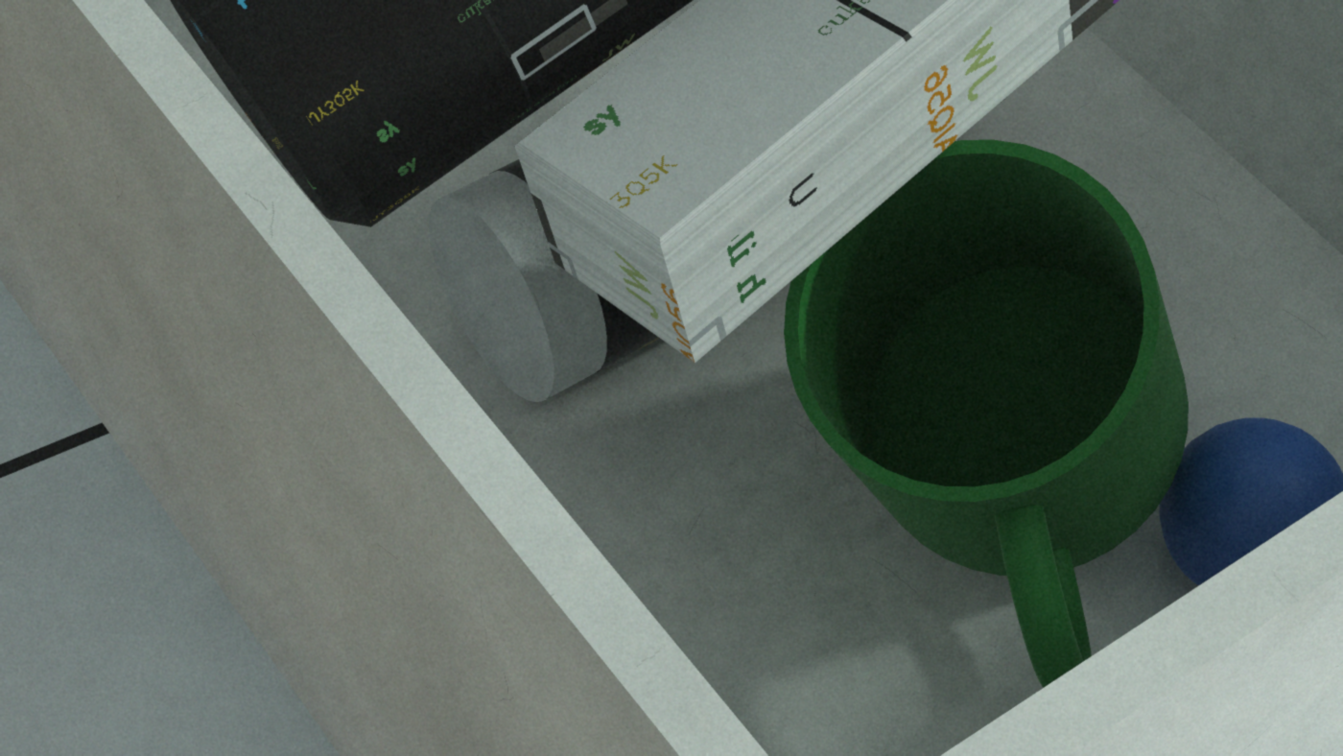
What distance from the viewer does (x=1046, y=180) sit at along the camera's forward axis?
505 millimetres

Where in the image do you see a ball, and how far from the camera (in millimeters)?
(1242, 491), 539 millimeters

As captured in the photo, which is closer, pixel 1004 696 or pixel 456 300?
pixel 1004 696

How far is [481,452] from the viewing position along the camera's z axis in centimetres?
38.0

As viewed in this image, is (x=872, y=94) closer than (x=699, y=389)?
Yes

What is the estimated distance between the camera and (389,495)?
1.349 ft

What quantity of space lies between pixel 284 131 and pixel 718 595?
0.525 feet

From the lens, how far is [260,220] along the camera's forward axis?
1.333 ft

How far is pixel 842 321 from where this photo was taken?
0.54 m

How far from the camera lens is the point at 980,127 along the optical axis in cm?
65.7

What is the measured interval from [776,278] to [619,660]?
141 mm

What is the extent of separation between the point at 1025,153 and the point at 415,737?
0.17 metres

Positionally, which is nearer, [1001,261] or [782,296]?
[1001,261]

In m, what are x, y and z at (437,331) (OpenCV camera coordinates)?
(-0.058, -0.012, 0.606)

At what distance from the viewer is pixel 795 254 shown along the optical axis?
0.48 m

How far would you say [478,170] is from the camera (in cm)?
63.9

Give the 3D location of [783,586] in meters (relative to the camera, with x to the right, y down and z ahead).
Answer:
(0.026, 0.048, 0.565)

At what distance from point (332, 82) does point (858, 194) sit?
0.11m
